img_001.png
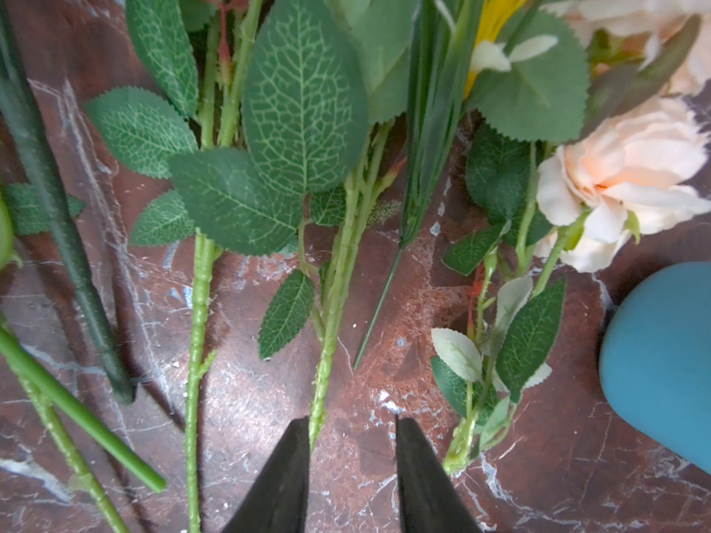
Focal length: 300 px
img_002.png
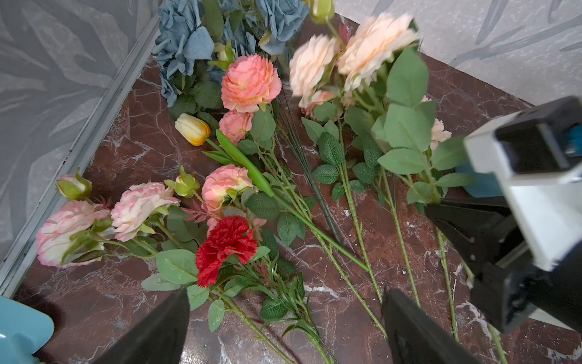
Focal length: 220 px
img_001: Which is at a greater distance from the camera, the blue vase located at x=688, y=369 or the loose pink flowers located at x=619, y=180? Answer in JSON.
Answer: {"answer": "blue vase"}
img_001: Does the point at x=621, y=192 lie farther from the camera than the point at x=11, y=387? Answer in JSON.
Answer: {"answer": false}
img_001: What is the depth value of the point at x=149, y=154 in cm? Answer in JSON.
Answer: {"answer_cm": 11.7}
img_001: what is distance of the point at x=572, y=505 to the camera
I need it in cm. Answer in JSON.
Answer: {"answer_cm": 20.9}
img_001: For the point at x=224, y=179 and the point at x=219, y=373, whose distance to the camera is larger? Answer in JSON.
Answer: {"answer": "point at x=219, y=373"}
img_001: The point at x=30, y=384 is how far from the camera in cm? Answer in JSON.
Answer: {"answer_cm": 11.8}
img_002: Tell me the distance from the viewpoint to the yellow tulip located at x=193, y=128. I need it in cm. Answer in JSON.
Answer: {"answer_cm": 28.1}
